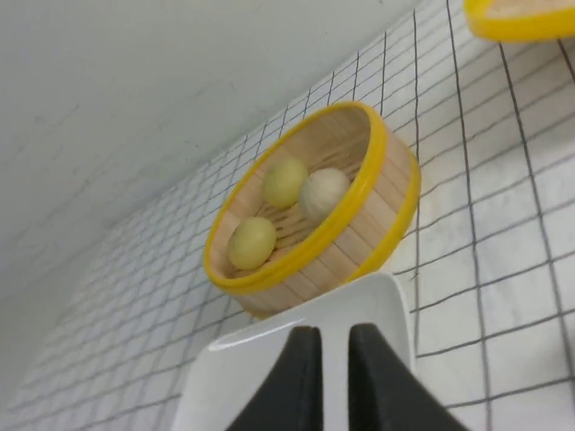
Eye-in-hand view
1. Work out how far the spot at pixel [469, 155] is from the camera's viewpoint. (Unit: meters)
0.453 m
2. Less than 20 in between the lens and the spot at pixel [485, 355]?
yes
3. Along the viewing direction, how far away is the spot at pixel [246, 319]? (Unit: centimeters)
53.5 cm
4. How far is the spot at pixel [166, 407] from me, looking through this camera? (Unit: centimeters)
53.2 cm
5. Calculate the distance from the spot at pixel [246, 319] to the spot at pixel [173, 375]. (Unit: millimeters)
103 mm
